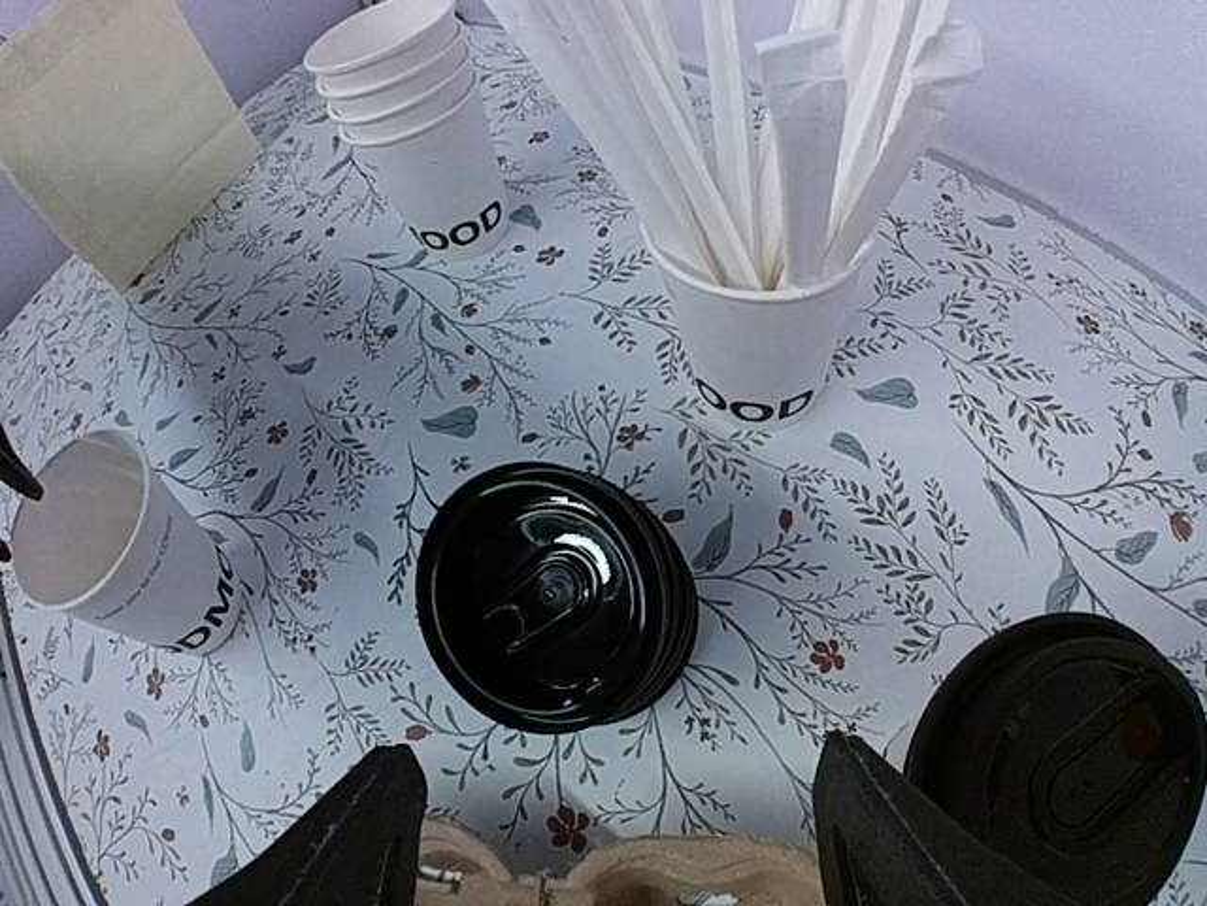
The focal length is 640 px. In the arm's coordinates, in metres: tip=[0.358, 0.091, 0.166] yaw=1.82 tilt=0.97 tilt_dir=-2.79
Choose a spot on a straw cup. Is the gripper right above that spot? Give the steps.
Straw cup: pixel (755, 369)
Where the gripper would land: (679, 781)
Error right in the picture: about 0.045 m
Error up in the picture: about 0.147 m
Picture right, in the arm's axes = (cos(yaw), sin(yaw)) = (cos(1.82), sin(1.82)) = (-0.247, 0.969)
Picture up, in the arm's axes = (-sin(yaw), cos(yaw)) = (-0.969, -0.247)
Move = error right * picture right + error up * picture up = 0.045 * (-0.247, 0.969) + 0.147 * (-0.969, -0.247) = (-0.154, 0.007) m
New position = tip + move = (0.358, 0.091) + (-0.154, 0.007) = (0.204, 0.098) m
Distance to move = sqrt((-0.154)^2 + 0.007^2) = 0.154 m
Lined up (within 0.02 m)? 0.154 >= 0.02, so no
